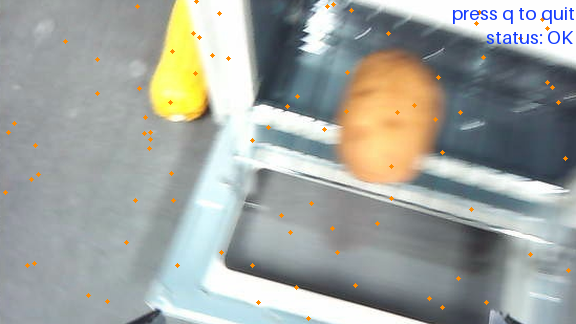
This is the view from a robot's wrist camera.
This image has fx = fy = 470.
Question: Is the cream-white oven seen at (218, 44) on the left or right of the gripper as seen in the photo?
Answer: My answer: left.

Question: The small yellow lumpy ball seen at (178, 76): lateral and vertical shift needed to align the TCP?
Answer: Shift it 123 mm to the left and 51 mm up.

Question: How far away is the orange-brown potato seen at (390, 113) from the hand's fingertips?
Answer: I estimate 176 mm.

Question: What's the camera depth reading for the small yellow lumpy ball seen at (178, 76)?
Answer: I'd estimate 372 mm.

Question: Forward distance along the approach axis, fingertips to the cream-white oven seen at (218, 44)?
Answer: 187 mm.

